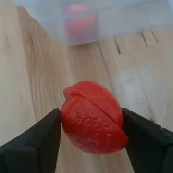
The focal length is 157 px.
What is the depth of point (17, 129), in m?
0.148
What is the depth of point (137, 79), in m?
0.144
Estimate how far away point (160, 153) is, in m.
0.060
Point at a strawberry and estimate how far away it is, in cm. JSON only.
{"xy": [92, 116], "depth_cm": 8.5}
